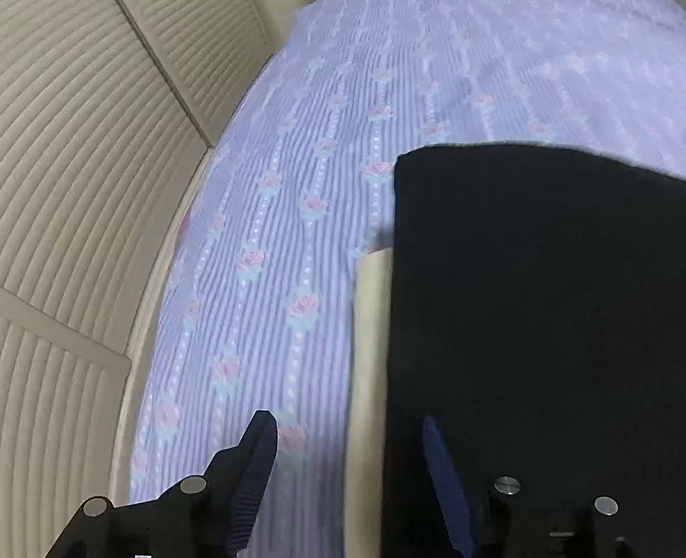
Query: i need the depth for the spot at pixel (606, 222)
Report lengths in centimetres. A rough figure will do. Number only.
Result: 15
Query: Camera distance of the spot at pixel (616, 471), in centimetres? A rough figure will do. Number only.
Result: 10
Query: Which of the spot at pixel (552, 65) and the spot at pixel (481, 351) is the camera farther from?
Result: spot at pixel (552, 65)
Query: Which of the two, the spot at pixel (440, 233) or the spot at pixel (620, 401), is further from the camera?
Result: spot at pixel (440, 233)
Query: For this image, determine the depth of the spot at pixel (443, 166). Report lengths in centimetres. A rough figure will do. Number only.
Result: 20
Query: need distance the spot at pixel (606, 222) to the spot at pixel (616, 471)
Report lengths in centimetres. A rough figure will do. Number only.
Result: 13
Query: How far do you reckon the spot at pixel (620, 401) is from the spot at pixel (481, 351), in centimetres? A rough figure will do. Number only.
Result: 7
